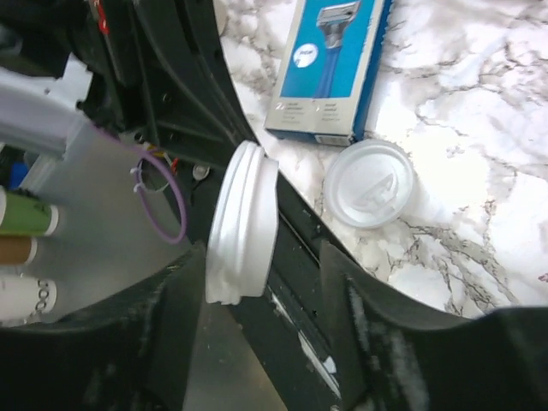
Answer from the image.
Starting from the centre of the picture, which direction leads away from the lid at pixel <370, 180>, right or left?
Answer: Left
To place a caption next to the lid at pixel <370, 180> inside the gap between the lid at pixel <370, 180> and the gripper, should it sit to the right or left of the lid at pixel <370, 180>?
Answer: Left
